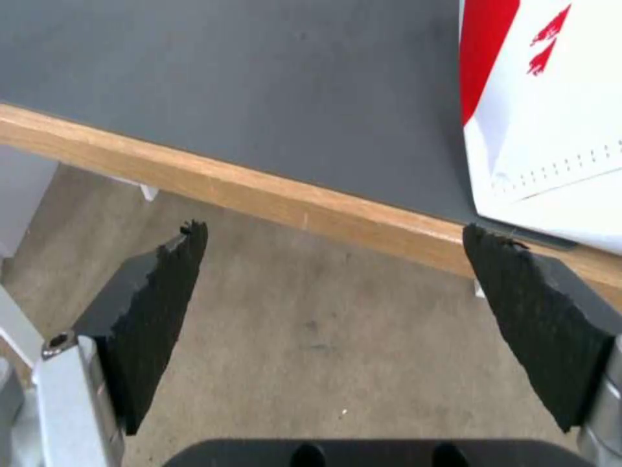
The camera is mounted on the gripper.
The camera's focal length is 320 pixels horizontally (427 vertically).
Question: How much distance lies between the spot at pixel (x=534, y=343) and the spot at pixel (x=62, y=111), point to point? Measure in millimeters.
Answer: Around 323 mm, point to point.

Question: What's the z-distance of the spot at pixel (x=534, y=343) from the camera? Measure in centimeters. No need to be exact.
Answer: Its depth is about 9 cm.

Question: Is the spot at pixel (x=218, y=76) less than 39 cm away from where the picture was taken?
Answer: yes

